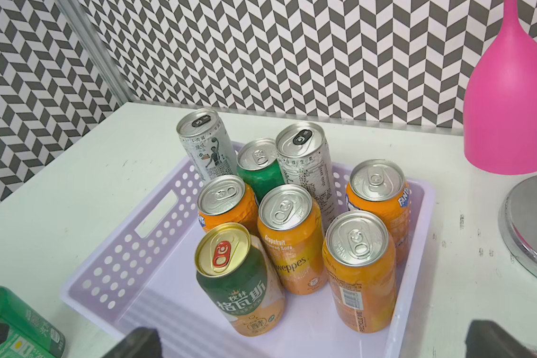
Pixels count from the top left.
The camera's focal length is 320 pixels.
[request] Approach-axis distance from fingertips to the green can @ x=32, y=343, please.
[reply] about 0.15 metres
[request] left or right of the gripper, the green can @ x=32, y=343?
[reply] left
